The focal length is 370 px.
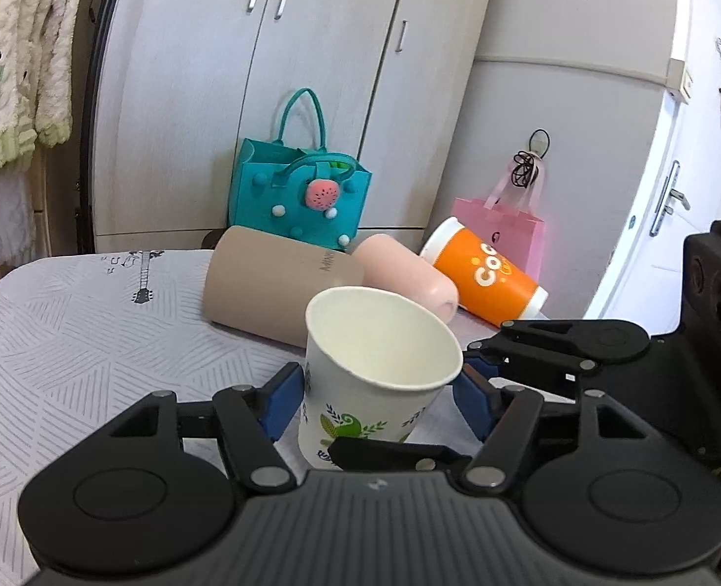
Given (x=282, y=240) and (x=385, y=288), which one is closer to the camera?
(x=282, y=240)

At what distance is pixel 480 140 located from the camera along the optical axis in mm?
1081

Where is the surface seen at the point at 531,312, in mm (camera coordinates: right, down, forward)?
(174, 21, 345)

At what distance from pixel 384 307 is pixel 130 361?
0.177 meters

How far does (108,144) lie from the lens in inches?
24.68

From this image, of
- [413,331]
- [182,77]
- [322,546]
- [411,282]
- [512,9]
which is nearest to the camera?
[322,546]

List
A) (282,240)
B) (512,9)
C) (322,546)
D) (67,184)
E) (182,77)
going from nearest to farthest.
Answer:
(322,546) < (282,240) < (182,77) < (67,184) < (512,9)

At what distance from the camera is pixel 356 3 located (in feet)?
2.407

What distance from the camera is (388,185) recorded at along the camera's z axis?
1.115 m

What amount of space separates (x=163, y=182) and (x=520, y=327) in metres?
0.839

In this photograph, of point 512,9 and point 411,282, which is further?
point 512,9

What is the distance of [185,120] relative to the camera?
70.2 centimetres

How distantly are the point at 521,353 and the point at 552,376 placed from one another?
2.0 cm

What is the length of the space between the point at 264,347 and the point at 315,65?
0.807m

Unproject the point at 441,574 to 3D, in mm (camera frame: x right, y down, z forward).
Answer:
(11, 39, 38)

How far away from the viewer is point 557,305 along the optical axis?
2.829 ft

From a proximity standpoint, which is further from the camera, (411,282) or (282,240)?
(411,282)

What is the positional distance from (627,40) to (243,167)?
0.985m

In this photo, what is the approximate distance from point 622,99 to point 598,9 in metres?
0.304

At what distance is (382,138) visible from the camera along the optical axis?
1.010 metres

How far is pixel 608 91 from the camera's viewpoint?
25.98 inches

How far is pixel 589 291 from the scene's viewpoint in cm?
78.1

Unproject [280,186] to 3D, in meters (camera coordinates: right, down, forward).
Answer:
(-0.164, -0.217, 0.715)
